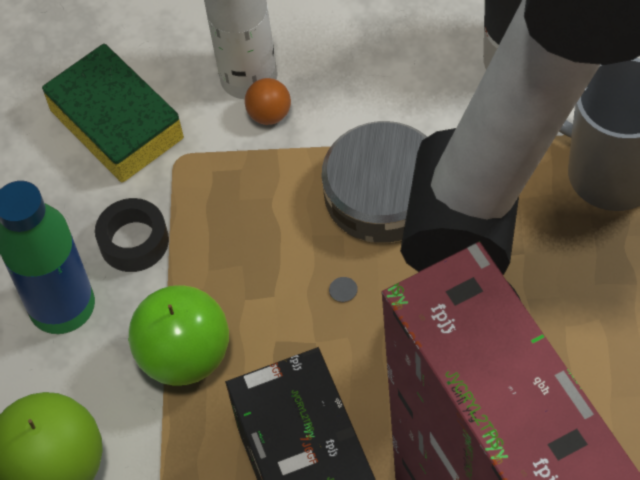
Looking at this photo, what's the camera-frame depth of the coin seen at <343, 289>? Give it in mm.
1141
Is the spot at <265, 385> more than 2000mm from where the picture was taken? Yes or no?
No
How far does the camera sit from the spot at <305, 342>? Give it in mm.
1124
